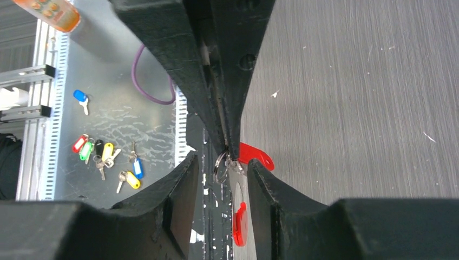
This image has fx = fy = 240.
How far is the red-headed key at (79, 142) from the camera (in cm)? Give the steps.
Actual span: about 5.6 cm
Edges: (73, 151), (86, 134)
Span in the image = sqrt((86 - 73)^2 + (151 - 134)^2) = 21 px
Distance = focal length * actual span / span in the image = 240 * 5.6 / 21 = 64.0 cm
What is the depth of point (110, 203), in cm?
55.1
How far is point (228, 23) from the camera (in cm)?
8.4
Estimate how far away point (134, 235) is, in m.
0.053
